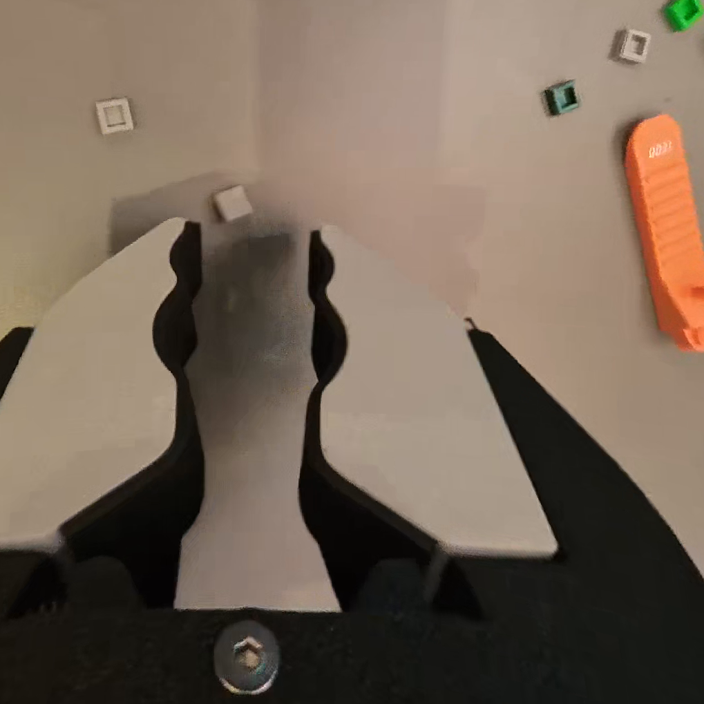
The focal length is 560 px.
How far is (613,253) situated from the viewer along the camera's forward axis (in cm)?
18.6

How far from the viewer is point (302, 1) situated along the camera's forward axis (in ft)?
0.433

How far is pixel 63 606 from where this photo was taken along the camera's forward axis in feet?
0.210

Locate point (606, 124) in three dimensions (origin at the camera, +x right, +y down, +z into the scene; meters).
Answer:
(0.072, -0.069, 0.171)

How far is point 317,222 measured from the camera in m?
0.152

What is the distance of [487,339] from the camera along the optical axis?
0.098m

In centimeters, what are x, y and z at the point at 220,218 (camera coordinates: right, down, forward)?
(-3.7, -3.7, 14.3)

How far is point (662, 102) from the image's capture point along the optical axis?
17.5 centimetres

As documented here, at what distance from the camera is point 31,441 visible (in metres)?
0.069

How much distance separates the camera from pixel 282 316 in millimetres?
158

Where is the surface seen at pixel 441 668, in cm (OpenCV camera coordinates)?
(0.7, 2.7, 5.6)

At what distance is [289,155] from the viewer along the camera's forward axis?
144 millimetres
